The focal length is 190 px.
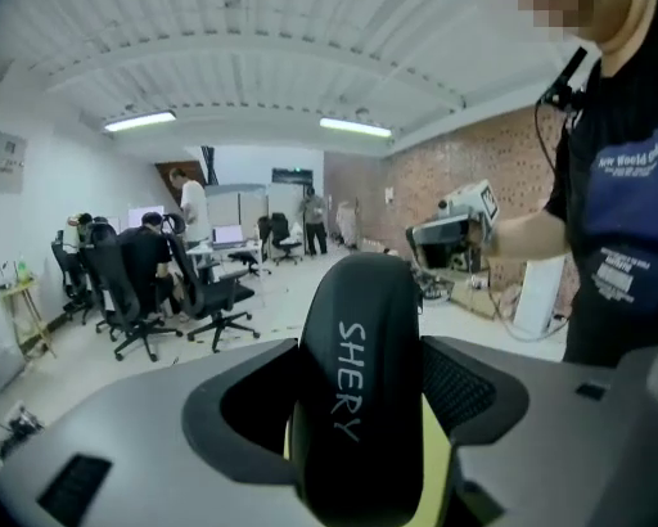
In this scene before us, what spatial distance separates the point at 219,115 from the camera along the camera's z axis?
2459 mm

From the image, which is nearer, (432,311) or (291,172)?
(432,311)

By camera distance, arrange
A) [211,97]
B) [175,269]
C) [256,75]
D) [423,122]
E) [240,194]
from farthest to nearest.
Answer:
[240,194] > [423,122] > [211,97] > [256,75] > [175,269]

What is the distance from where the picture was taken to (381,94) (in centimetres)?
210.0

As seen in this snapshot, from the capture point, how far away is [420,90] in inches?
65.06

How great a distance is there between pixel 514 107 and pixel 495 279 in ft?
7.01

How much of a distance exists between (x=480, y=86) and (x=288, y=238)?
4.40 m

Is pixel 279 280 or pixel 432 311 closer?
pixel 432 311

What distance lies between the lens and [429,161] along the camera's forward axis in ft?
8.75

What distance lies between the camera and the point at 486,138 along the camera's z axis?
1657mm

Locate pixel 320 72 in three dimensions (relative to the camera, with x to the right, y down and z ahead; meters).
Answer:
(-0.184, -2.311, 1.735)

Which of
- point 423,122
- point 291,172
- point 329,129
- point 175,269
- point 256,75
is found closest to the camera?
point 175,269

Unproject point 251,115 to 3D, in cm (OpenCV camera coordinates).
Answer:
(-136.0, -238.3, 259.7)

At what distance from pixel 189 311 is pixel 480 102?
4.01 m

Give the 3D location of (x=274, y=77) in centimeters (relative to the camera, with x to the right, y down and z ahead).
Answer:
(-78.7, -232.3, 182.3)

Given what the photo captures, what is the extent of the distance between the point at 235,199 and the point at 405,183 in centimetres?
363.1

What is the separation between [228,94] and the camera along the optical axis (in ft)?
6.90

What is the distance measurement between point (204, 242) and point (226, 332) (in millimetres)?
1090

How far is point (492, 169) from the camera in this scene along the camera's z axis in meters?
1.70

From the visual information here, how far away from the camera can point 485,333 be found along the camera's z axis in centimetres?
150.7

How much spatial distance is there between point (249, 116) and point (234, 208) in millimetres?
2041

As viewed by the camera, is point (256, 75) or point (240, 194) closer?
point (256, 75)

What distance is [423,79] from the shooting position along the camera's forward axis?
160.5 cm
